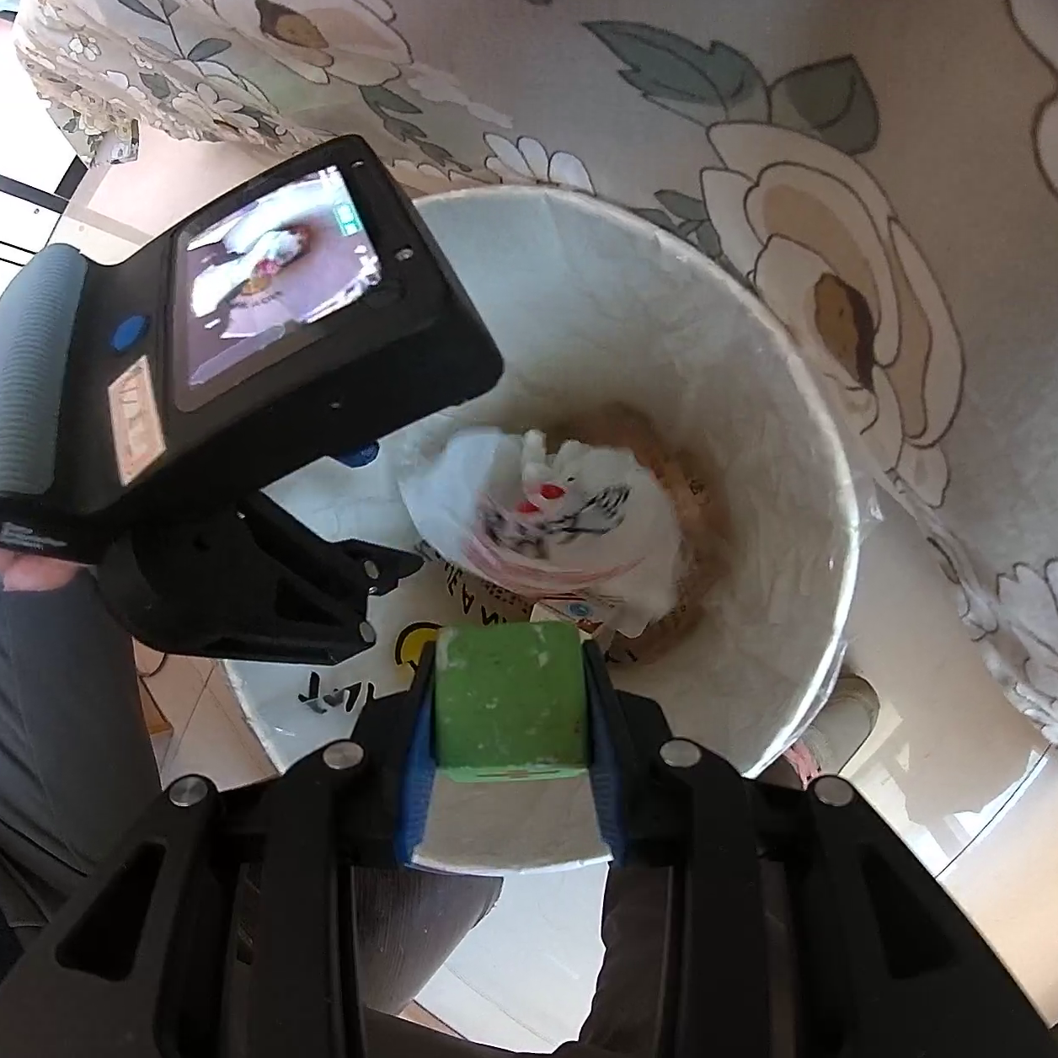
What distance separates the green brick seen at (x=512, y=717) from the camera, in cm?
Approximately 9.4 cm
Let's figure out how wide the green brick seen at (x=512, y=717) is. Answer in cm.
Approximately 2.9 cm
